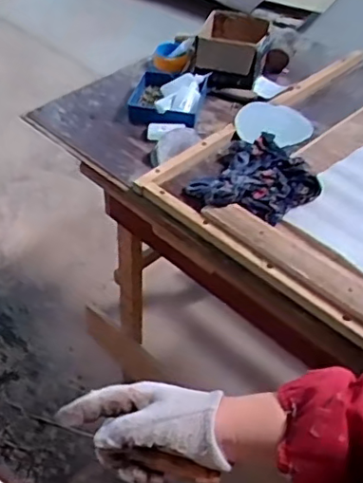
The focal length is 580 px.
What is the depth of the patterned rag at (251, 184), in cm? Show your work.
Edges: (194, 206), (272, 135)
Actual span: about 18.6 cm
Apparent span = sqrt((272 - 194)^2 + (206 - 135)^2) = 105 px
Distance = focal length * actual span / apparent span = 580 * 18.6 / 105 = 102.7 cm
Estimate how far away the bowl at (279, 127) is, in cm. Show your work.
Edges: (234, 118), (314, 130)
Actual span: about 16.1 cm
Apparent span = sqrt((314 - 234)^2 + (130 - 118)^2) = 81 px
Distance = focal length * actual span / apparent span = 580 * 16.1 / 81 = 115.3 cm
